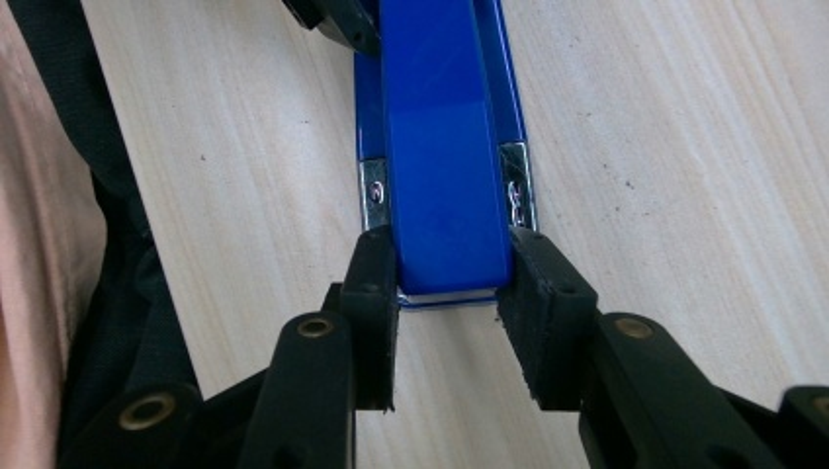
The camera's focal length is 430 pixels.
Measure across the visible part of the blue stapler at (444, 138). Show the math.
Actual span ≈ 5.6 cm
Edge pixels: (356, 155), (523, 123)
Span in the image = √((523 - 356)² + (155 - 123)²) = 170 px
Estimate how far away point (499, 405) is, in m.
0.141
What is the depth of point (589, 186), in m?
0.144
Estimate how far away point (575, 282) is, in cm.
7.3
